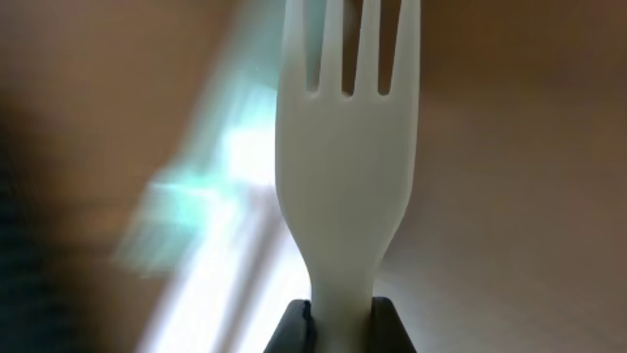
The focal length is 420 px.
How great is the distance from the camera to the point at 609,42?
0.178 metres

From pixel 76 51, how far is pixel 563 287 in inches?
10.51

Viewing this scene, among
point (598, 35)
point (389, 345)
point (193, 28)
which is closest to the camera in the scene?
point (389, 345)

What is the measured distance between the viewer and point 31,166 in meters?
0.233

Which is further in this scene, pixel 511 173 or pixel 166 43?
pixel 166 43

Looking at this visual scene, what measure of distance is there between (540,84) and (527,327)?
11.5 centimetres

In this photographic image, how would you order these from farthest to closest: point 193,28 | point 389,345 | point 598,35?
point 193,28 → point 598,35 → point 389,345

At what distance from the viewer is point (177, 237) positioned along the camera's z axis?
22.2 cm

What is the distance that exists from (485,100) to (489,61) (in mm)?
18

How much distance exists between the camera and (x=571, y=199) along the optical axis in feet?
0.614

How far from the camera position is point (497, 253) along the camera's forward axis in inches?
7.69

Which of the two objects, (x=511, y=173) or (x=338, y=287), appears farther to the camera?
(x=511, y=173)

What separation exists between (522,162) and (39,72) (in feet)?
0.804

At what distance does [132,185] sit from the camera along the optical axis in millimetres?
224

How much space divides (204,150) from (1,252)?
0.345ft

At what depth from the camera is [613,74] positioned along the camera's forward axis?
179 millimetres

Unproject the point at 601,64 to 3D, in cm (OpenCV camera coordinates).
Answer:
(12.8, -5.0, 17.9)

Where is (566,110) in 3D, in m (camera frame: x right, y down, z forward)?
(0.114, -0.030, 0.184)

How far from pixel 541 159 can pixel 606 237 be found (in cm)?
4.7

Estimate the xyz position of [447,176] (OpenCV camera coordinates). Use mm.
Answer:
(63, 0, 196)

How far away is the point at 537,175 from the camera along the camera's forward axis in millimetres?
189

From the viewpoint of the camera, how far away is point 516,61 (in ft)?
0.608

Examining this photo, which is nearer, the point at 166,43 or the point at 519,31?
the point at 519,31
